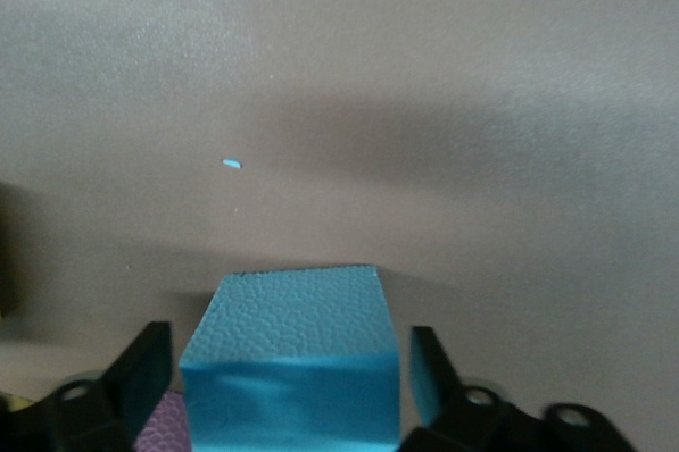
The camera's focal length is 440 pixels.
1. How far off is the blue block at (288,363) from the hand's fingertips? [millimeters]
The gap is 49 mm.
